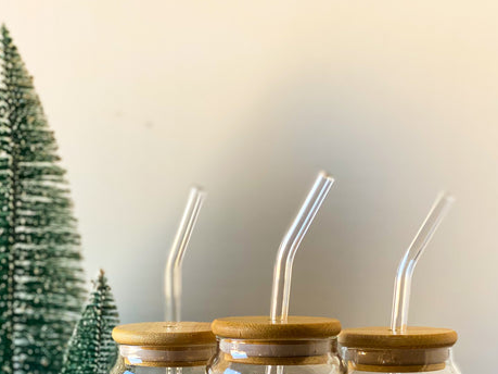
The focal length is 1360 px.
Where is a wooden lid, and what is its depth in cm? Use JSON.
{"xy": [276, 328], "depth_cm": 72.0}
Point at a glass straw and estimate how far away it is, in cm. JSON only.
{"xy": [278, 371], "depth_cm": 74.0}
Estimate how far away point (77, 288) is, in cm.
94.4
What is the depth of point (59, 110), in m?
0.982
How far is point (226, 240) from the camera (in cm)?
97.5
